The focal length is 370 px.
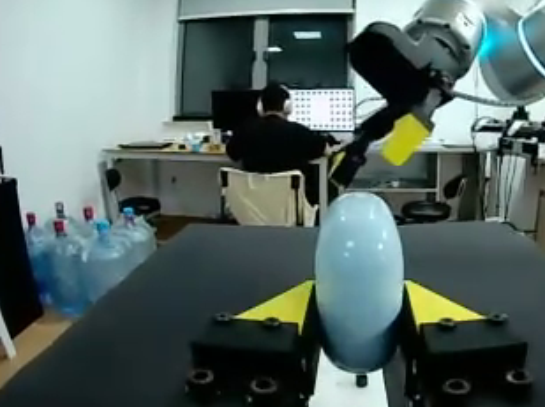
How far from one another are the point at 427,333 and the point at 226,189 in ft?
6.107

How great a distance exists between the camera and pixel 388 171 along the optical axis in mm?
2698

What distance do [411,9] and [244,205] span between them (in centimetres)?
212.1

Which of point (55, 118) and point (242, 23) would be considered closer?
point (55, 118)

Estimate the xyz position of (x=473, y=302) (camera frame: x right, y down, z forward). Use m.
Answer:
(0.241, 0.133, 0.404)

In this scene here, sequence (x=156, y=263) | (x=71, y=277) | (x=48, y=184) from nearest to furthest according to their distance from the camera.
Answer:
(x=156, y=263)
(x=71, y=277)
(x=48, y=184)

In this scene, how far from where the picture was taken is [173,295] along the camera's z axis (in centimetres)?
48.2

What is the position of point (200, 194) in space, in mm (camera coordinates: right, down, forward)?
(-615, -62, 3120)

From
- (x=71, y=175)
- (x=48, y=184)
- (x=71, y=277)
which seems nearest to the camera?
(x=71, y=277)

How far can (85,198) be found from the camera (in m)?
2.454

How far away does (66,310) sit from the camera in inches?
64.93

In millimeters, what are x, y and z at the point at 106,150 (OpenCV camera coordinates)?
(-1247, -338, 2552)

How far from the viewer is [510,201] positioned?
2.136 m

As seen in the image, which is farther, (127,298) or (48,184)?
(48,184)

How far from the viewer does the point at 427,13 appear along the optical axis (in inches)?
14.43

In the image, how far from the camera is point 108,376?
311 millimetres

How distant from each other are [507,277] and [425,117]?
12.76 inches

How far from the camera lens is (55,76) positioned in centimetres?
201.7

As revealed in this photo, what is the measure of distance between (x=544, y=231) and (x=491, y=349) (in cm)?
213.0

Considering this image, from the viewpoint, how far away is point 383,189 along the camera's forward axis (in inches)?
97.87

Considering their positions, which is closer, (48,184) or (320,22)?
(48,184)

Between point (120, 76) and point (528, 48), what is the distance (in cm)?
298.4
